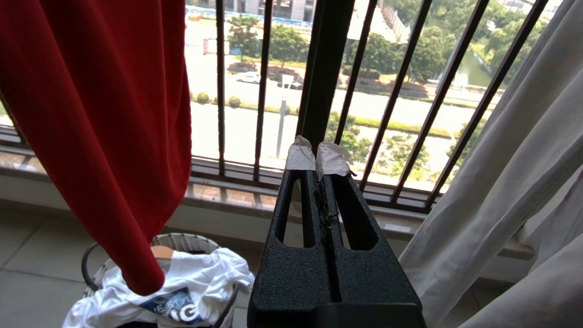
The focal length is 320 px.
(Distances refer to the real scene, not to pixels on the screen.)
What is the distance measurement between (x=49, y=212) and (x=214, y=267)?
0.962m

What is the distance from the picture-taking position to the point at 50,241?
1216mm

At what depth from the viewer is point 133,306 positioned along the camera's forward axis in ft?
2.501

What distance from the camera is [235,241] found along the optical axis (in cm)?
126.3

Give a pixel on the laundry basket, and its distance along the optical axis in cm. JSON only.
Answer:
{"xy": [177, 241], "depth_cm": 89.3}

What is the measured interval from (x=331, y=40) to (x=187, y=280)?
2.348 feet

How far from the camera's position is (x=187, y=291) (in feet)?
2.519

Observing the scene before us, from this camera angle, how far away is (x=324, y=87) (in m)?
0.931

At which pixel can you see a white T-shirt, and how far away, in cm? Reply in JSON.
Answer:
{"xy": [187, 280], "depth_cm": 77.9}

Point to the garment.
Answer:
[103,122]

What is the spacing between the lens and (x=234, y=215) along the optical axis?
120.2 centimetres

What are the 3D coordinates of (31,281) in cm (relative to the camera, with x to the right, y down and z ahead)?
(-90.7, 40.9, 109.5)

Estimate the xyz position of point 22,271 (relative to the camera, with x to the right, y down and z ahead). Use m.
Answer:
(-0.961, 0.385, 1.121)

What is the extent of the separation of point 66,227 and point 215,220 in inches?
24.10

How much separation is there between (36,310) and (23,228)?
0.398 m

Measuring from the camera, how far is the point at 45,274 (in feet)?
3.656

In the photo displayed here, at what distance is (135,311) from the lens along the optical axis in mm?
761
